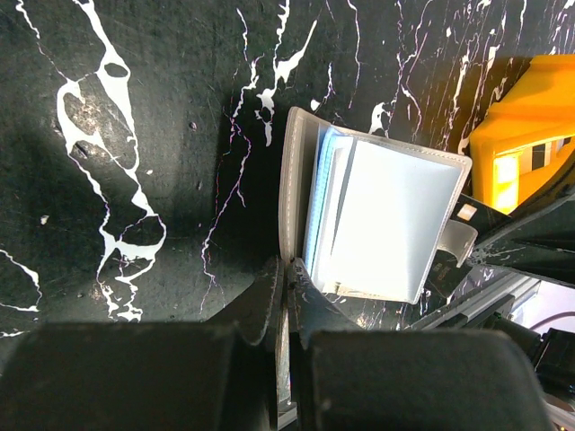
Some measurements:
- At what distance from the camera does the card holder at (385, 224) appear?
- 7.1 in
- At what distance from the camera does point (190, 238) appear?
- 6.3 in
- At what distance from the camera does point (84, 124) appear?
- 4.7 in
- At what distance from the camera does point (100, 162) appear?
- 4.9 in
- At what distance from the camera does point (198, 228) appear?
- 6.3 in
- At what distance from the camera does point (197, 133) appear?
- 5.8 in
